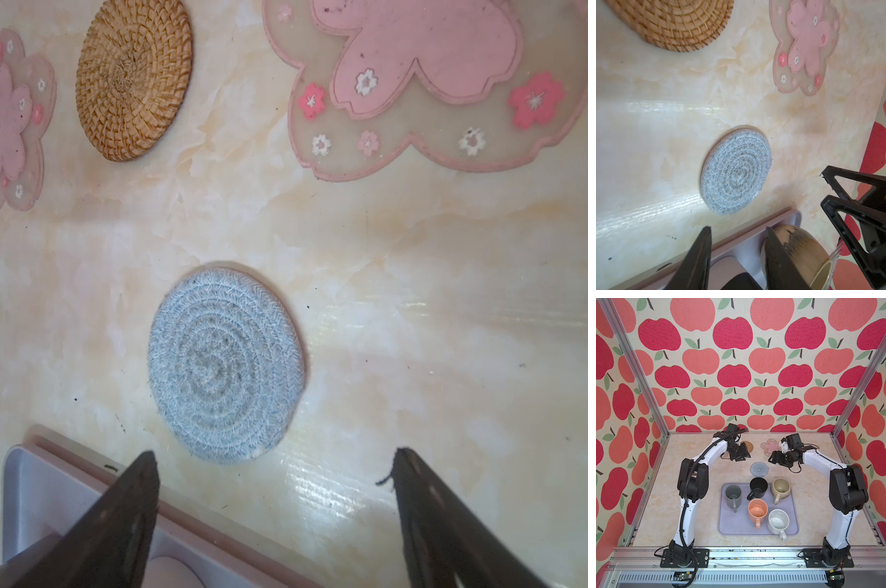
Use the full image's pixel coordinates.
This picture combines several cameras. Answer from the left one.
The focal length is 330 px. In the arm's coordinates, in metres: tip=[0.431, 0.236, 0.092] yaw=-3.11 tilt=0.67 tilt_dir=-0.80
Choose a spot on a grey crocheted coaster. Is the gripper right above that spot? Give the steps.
Grey crocheted coaster: at (225, 364)
Spot straight below the gripper: (343, 392)
Error right in the picture ≈ -0.066 m
Error up in the picture ≈ 0.008 m
Picture right, in the arm's axes = (cos(yaw), sin(yaw)) = (cos(-3.11), sin(-3.11)) = (-1.000, -0.032)
Picture up, in the arm's axes = (-sin(yaw), cos(yaw)) = (0.032, -1.000)
Move = error right × picture right + error up × picture up = -0.066 × (-1.000, -0.032) + 0.008 × (0.032, -1.000) = (0.066, -0.006) m
Goal = tip + move = (0.431, 0.236) + (0.066, -0.006) = (0.497, 0.230) m
Length of the move = √(0.066² + (-0.006)²) = 0.066 m
Lined up (within 0.02 m)? 0.066 ≥ 0.02, so no
